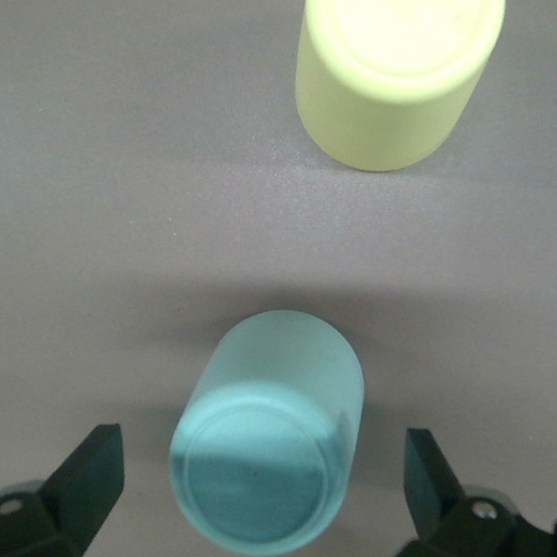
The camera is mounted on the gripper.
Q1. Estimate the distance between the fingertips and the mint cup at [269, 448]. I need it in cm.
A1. 2.7 cm

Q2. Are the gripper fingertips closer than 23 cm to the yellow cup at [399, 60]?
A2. yes

